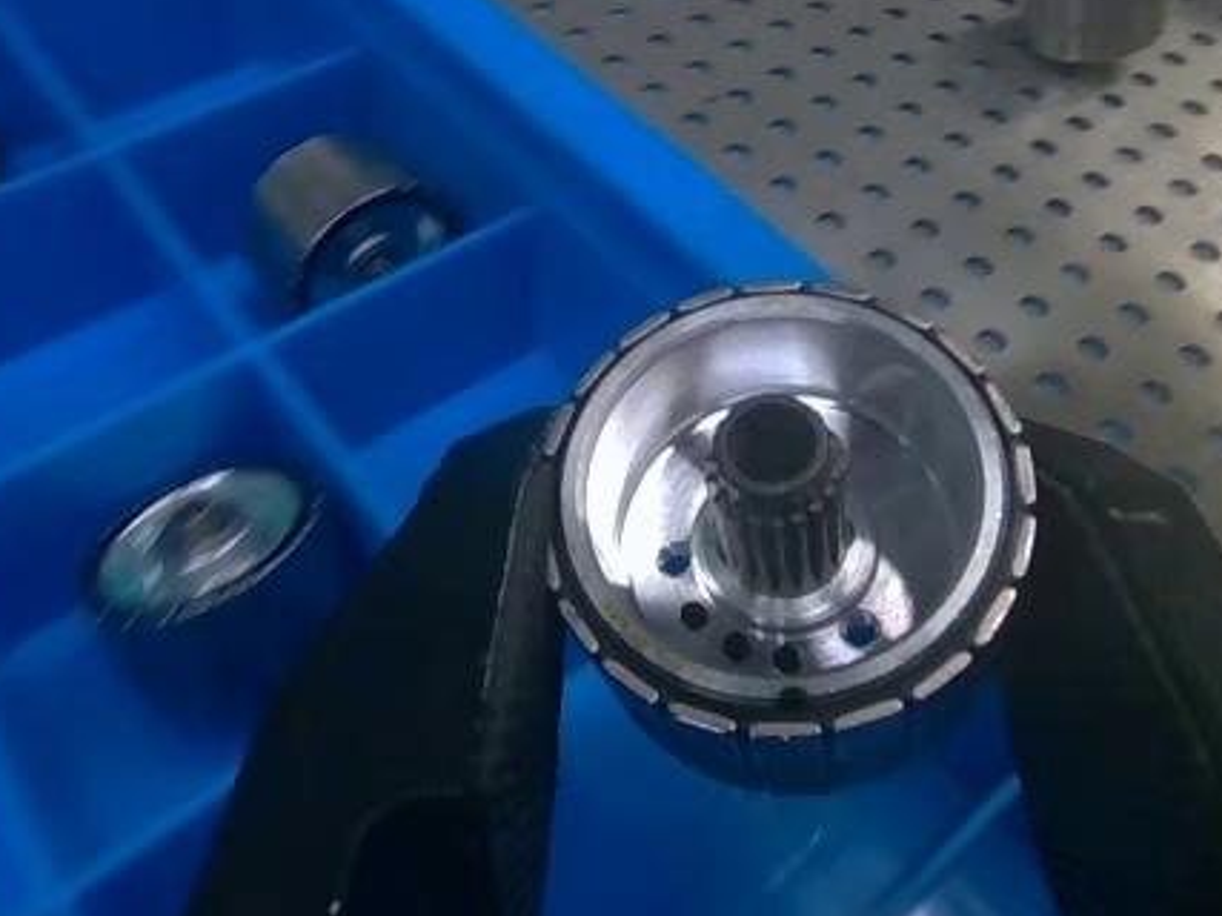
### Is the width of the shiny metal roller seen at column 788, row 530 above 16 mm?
yes

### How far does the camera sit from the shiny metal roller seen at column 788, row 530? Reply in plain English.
Close to 78 mm.

